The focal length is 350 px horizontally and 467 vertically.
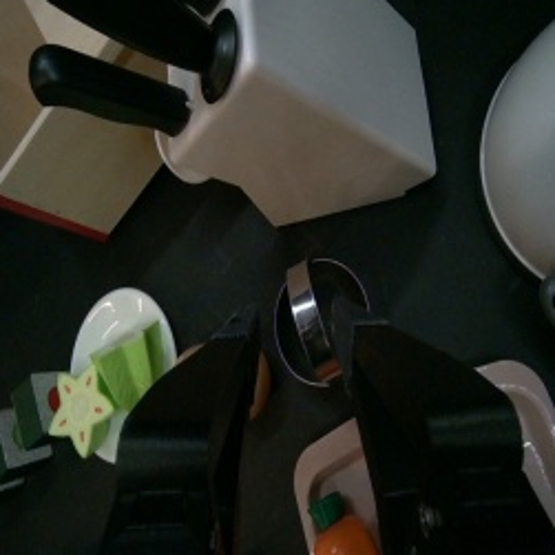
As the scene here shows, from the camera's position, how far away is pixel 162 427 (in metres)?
0.074

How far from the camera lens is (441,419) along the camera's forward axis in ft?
0.239

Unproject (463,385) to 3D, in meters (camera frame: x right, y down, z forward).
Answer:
(0.043, 0.019, 0.080)

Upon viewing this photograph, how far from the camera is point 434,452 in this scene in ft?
0.236

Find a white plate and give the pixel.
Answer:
(118, 317)

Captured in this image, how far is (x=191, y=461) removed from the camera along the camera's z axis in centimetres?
7.1

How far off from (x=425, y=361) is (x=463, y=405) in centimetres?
1.7

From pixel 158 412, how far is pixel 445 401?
2.53 inches

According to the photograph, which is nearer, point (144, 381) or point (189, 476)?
point (189, 476)

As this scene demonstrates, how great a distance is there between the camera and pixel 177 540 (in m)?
0.066

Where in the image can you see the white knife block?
[306,96]

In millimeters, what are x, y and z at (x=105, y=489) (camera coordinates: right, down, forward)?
(-184, 170, 369)

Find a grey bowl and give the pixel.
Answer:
(527, 151)

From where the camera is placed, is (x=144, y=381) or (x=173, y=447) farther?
(x=144, y=381)

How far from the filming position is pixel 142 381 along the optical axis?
0.340 meters

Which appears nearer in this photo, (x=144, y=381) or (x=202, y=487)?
(x=202, y=487)

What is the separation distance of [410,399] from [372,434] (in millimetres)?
35

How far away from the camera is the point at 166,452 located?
0.234ft

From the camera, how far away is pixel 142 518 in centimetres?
6.9

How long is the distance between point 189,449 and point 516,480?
2.67 inches
